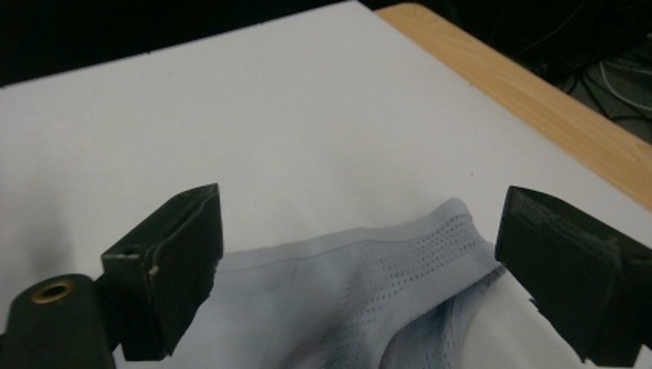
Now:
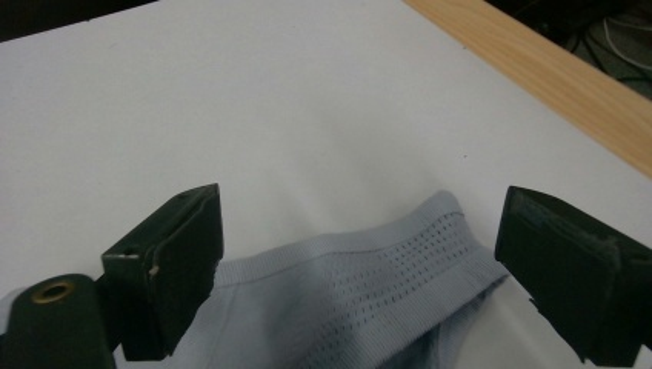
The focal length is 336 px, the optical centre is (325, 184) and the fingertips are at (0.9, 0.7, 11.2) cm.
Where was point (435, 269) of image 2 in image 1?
[450, 256]
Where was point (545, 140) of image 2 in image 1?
[540, 163]
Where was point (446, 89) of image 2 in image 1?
[455, 119]
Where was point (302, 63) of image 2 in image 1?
[329, 93]
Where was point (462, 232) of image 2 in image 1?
[470, 230]
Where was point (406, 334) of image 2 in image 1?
[427, 302]
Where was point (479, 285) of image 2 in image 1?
[485, 269]
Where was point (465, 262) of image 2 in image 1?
[473, 252]
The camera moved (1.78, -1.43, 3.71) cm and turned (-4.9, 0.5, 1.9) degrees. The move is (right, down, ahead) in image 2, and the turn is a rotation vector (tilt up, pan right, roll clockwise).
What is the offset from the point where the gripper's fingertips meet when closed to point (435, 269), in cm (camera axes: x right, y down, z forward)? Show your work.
Same point in image 1: (450, 256)
Lens distortion: small
With the camera's turn undone = (450, 256) rotated by (4.9, -0.5, -1.9) degrees = (447, 222)
Disparity in y = 222 − 269 = -47 px
Pixels from centre = 222 − 184 = 38 px
Depth = (focal length × move down − pixels from centre × move ahead) / disparity = (336 × (-1.43) − 38 × 3.71) / (-47) = (-480.48 − 140.98) / (-47) = -621.46 / (-47) = 13.2 cm
Right of the camera = (x − centre x) × depth / focal length = (435 − 325) × 13.2 / 336 = 4.3 cm
Down from the camera = (y − centre y) × depth / focal length = (269 − 184) × 13.2 / 336 = 3.3 cm
Offset = (right, down, depth) − fingertips = (4.3, 3.3, 13.2) − (0.9, 0.7, 11.2) = (3.4, 2.6, 2.0) cm
Would closing now pinch that exact spot? no
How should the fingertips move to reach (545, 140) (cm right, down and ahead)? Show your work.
Same point in image 1: (540, 163)
Lens distortion: small
With the camera's turn undone = (540, 163) rotated by (4.9, -0.5, -1.9) degrees = (537, 127)
Disparity in y = 127 − 140 = -13 px
Pixels from centre = 127 − 184 = -57 px
Depth = (focal length × move down − pixels from centre × move ahead) / disparity = (336 × (-1.43) − (-57) × 3.71) / (-13) = (-480.48 − (-211.47)) / (-13) = -269.01 / (-13) = 20.7 cm
Right of the camera = (x − centre x) × depth / focal length = (545 − 325) × 20.7 / 336 = 13.6 cm
Down from the camera = (y − centre y) × depth / focal length = (140 − 184) × 20.7 / 336 = -2.7 cm
Offset = (right, down, depth) − fingertips = (13.6, -2.7, 20.7) − (0.9, 0.7, 11.2) = (12.7, -3.4, 9.5) cm
Would closing now pinch that exact spot? no
